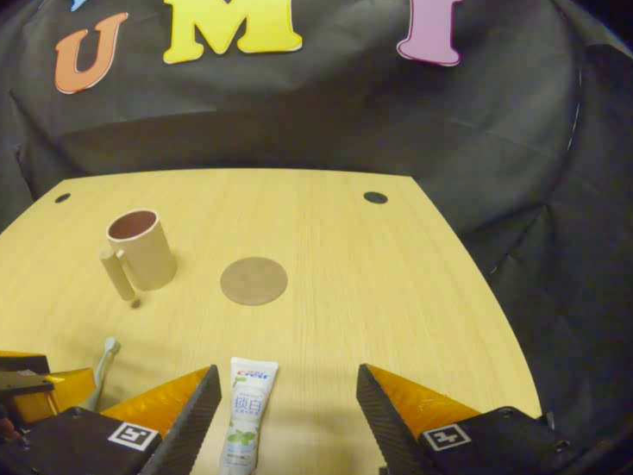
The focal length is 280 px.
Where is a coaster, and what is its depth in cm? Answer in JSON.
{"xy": [255, 279], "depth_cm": 37.8}
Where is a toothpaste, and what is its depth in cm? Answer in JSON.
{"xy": [252, 371], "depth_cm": 25.0}
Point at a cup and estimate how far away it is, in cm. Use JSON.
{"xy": [148, 253], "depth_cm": 32.5}
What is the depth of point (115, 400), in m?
0.212
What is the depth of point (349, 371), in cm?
26.7
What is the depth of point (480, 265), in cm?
79.8
